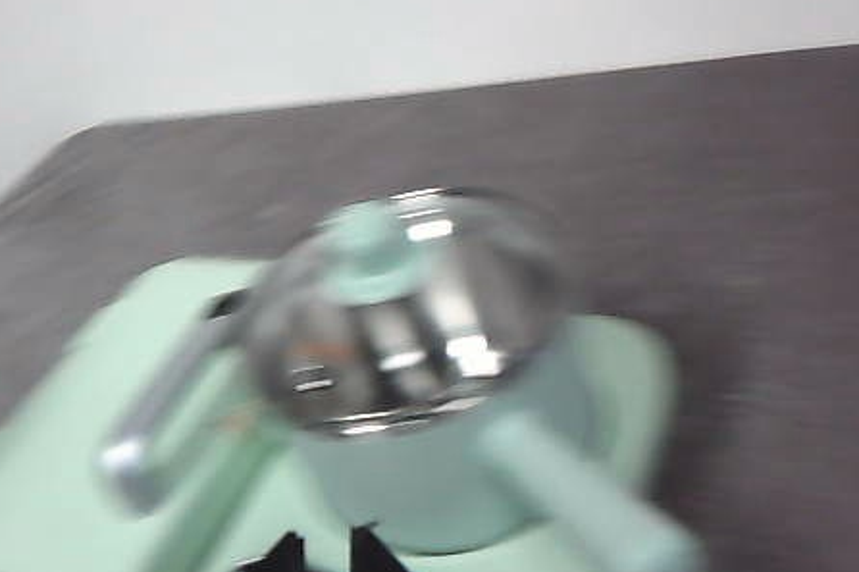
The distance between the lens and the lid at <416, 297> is 36.8 cm.
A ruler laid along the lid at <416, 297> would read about 14.5 cm.
